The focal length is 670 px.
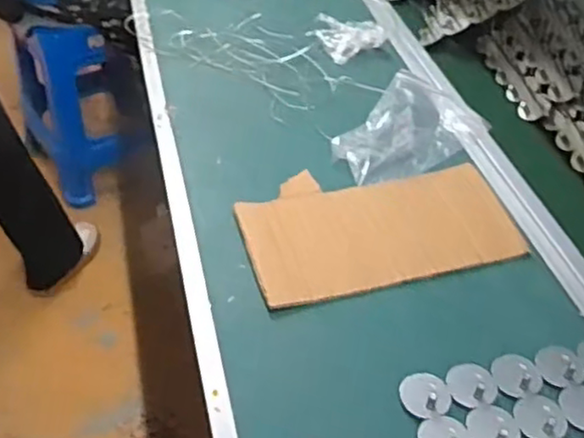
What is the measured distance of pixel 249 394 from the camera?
59.9cm

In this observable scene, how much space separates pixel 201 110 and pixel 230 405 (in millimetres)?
466

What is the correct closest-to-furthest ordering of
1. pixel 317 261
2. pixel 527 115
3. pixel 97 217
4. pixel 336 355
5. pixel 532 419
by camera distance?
pixel 532 419 → pixel 336 355 → pixel 317 261 → pixel 527 115 → pixel 97 217

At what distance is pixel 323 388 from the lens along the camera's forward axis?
60.5cm

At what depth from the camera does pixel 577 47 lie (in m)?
0.944

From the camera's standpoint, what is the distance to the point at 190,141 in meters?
0.877

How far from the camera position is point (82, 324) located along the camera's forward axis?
165.6cm

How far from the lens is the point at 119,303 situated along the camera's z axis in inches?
66.32

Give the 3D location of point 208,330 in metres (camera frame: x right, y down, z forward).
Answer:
(-0.080, 0.108, 0.647)

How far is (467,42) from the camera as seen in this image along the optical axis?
106.8 cm

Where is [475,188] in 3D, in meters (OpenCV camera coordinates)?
(0.218, -0.036, 0.788)

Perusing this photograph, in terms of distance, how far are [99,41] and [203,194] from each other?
1113 mm

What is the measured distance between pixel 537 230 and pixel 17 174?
44.00 inches

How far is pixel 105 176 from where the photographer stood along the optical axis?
79.00 inches

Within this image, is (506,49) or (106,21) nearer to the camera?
(506,49)

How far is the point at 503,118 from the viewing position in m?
0.965

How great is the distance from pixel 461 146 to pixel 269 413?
18.31 inches

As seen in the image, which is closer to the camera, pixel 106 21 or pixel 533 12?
pixel 533 12

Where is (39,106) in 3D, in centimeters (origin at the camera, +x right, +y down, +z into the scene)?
(-72.7, -32.4, 198.1)

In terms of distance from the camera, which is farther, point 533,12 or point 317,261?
point 533,12

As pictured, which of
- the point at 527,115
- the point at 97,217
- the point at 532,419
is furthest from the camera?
the point at 97,217

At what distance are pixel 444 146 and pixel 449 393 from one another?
1.280 feet

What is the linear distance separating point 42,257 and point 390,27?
39.91 inches
